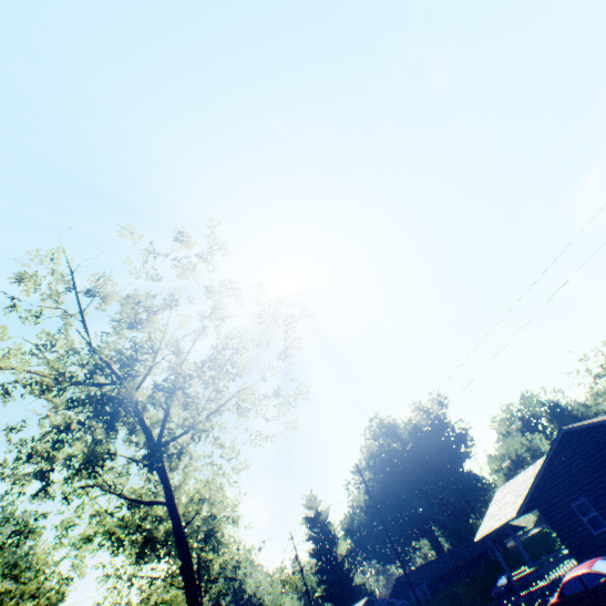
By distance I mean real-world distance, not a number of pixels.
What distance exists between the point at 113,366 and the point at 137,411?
13.2 ft

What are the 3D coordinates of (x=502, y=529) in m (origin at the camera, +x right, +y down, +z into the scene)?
(32.89, 37.22, 58.85)

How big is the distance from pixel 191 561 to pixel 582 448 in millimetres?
21858

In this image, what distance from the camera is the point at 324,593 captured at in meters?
61.9

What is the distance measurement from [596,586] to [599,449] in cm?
825

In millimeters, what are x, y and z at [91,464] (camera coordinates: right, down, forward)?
(-11863, 9123, 20882)

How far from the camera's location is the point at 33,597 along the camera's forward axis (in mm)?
50563

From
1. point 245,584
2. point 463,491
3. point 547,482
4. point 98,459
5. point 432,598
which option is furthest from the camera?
point 245,584

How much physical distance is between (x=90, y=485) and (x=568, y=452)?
2667 cm

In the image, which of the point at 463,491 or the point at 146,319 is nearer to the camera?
the point at 146,319

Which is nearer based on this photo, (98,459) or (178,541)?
(178,541)

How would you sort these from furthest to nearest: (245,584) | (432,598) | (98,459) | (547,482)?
(245,584) → (432,598) → (547,482) → (98,459)

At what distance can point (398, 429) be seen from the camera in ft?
253

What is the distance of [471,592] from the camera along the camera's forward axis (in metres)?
39.8

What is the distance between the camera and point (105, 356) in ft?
57.2

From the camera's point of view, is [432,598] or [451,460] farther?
[451,460]

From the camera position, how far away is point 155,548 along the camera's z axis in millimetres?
38947

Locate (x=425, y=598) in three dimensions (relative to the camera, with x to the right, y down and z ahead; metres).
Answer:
(16.87, 40.33, 49.62)

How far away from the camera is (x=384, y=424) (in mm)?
76378

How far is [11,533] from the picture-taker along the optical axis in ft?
190

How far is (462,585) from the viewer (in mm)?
40114

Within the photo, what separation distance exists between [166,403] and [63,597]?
58.5 metres

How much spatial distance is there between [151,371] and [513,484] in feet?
91.3
